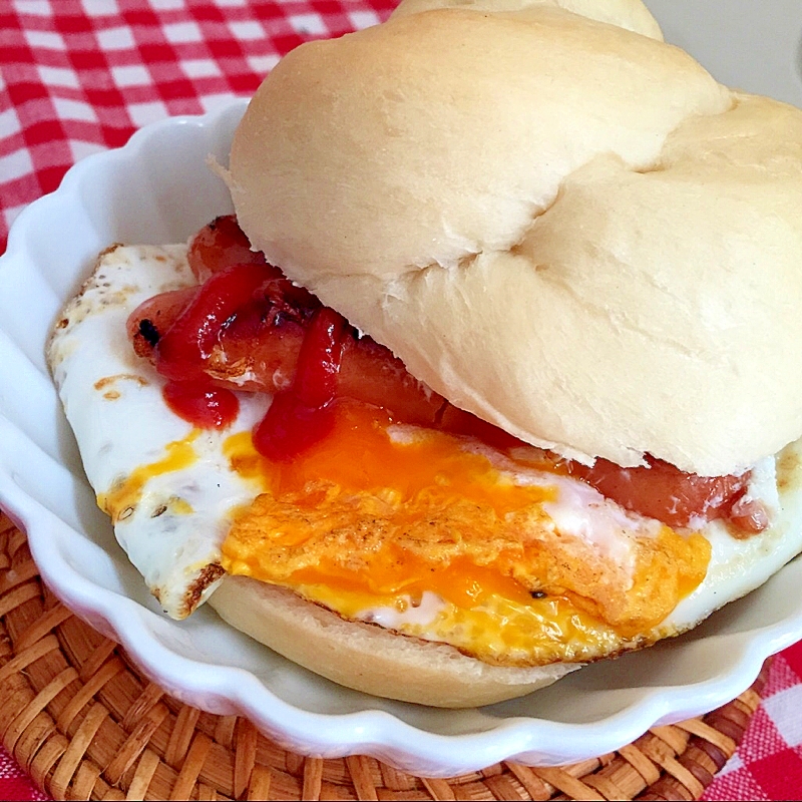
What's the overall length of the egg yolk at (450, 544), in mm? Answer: 76
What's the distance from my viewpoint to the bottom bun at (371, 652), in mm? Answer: 226
